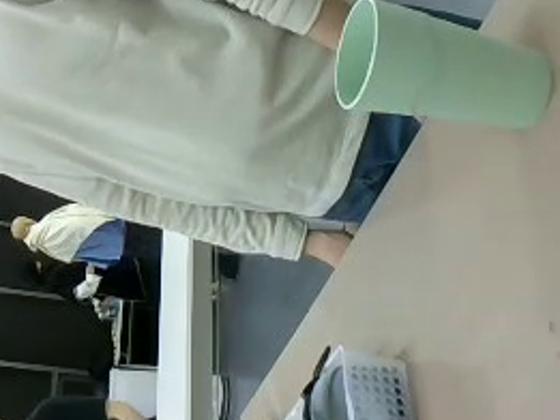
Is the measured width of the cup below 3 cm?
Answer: no
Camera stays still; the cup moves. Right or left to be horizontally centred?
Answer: left
